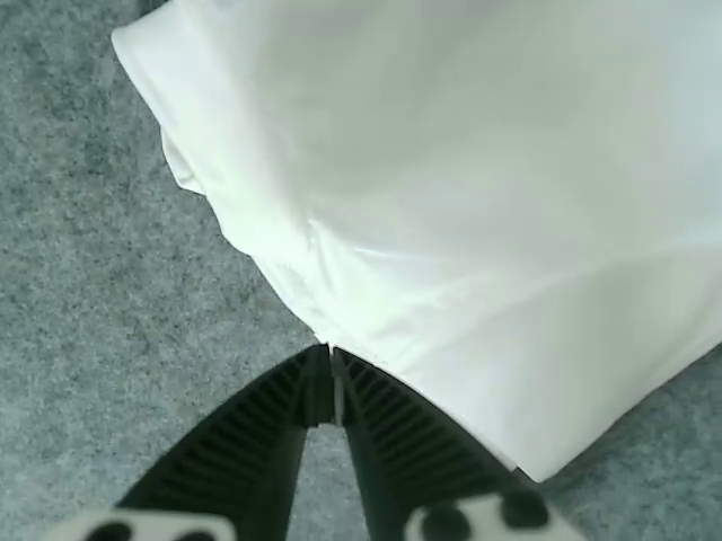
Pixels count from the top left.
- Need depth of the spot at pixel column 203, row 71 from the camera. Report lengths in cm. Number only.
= 15.2
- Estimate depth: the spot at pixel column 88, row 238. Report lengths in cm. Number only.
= 17.3
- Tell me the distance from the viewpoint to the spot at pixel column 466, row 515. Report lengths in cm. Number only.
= 7.4
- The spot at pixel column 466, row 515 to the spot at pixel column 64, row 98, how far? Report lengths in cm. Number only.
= 15.8
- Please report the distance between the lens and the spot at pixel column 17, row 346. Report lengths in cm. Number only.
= 18.9
